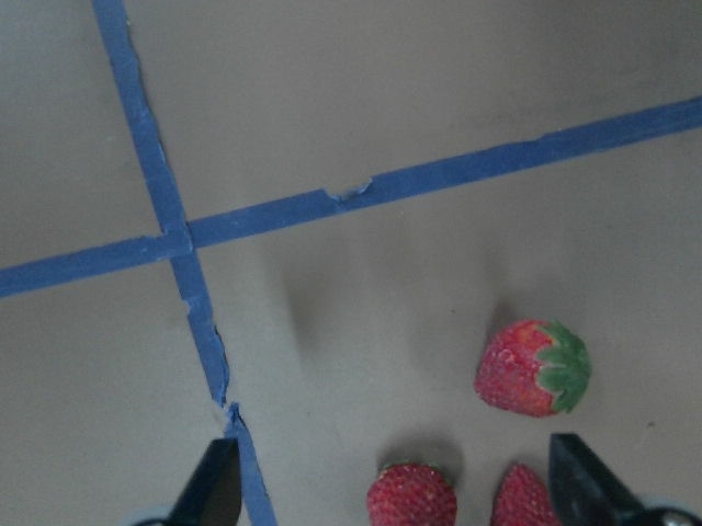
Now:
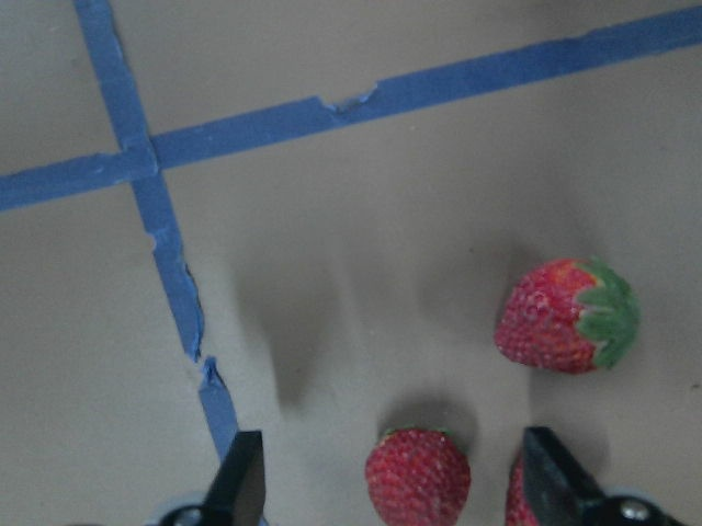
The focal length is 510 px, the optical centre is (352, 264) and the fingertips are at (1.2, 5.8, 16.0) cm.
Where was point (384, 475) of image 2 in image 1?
[382, 505]
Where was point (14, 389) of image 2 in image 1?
[67, 432]
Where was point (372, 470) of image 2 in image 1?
[372, 500]
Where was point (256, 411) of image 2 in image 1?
[273, 449]
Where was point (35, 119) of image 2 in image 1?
[93, 210]
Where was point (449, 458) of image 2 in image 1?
[437, 489]
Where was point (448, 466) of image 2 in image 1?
[436, 496]
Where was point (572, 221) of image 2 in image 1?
[537, 287]
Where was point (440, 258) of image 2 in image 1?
[427, 318]
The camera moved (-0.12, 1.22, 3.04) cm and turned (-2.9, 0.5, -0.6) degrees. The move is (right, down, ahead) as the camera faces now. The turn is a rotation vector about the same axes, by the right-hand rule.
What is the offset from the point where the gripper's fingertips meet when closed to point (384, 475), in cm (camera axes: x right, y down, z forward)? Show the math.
In image 1: (382, 505)
Lens distortion: small
Without the rotation = (382, 505) rotated by (2.9, -0.5, 0.6) degrees = (375, 474)
Disparity in x = 375 - 384 = -9 px, too small to triangulate
Depth by eye ~ 14.6 cm
Right of the camera = (x - centre x) * depth / focal length = (384 - 352) * 14.6 / 510 = 0.9 cm
Down from the camera = (y - centre y) * depth / focal length = (475 - 264) * 14.6 / 510 = 6.0 cm
Offset = (right, down, depth) - fingertips = (0.9, 6.0, 14.6) - (1.2, 5.8, 16.0) = (-0.3, 0.2, -1.4) cm
Is that point where the fingertips would close? yes
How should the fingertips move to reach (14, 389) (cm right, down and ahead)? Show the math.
In image 1: (67, 432)
Lens distortion: small
Without the rotation = (67, 432) rotated by (2.9, -0.5, 0.6) degrees = (64, 402)
Disparity in x = 64 - 14 = 50 px
Pixels from centre = 64 - 352 = -288 px
Depth = (focal length * move right - pixels from centre * move ahead) / disparity = (510 * (-0.12) - (-288) * 3.04) / 50 = (-61.2 - (-875.52)) / 50 = 814.32 / 50 = 16.3 cm
Right of the camera = (x - centre x) * depth / focal length = (14 - 352) * 16.3 / 510 = -10.8 cm
Down from the camera = (y - centre y) * depth / focal length = (389 - 264) * 16.3 / 510 = 4.0 cm
Offset = (right, down, depth) - fingertips = (-10.8, 4.0, 16.3) - (1.2, 5.8, 16.0) = (-12.0, -1.8, 0.3) cm
Is that point where the fingertips would close? no
